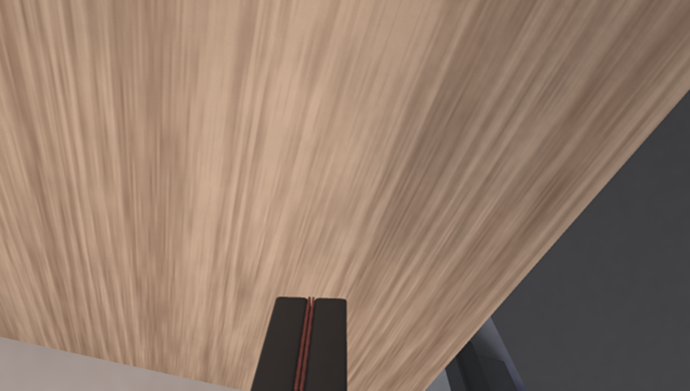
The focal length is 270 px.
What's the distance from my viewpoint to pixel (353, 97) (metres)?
About 0.188m from the camera.

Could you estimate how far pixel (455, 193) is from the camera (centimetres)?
Roughly 21.8cm from the viewpoint.

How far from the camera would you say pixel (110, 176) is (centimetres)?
22.5cm from the camera.

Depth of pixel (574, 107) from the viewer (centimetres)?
18.5cm from the camera.

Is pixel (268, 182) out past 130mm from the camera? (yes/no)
yes

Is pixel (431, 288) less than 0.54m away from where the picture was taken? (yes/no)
yes

